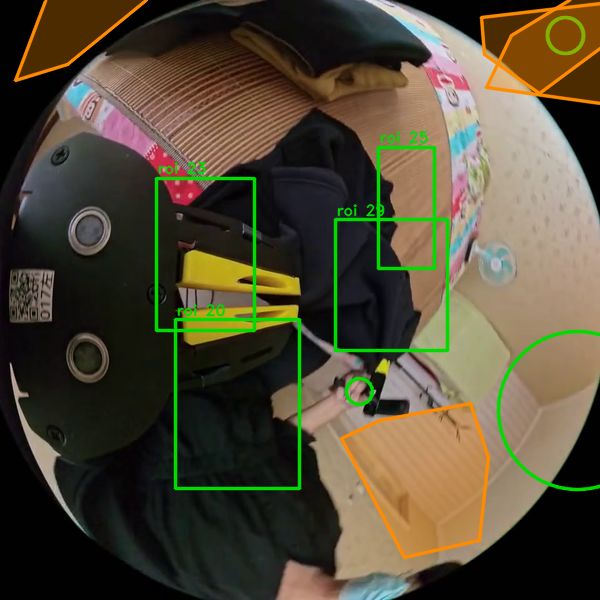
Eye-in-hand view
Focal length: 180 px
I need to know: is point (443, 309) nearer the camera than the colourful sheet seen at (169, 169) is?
no
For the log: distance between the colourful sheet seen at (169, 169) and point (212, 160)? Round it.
about 3 in
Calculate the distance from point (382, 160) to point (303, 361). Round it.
about 29 in
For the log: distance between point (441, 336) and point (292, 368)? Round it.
about 88 in
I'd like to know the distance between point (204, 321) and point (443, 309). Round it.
about 108 in
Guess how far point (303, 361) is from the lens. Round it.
about 27 in
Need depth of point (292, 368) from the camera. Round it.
about 26 in
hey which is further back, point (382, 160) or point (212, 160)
point (382, 160)
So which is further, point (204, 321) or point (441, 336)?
point (441, 336)
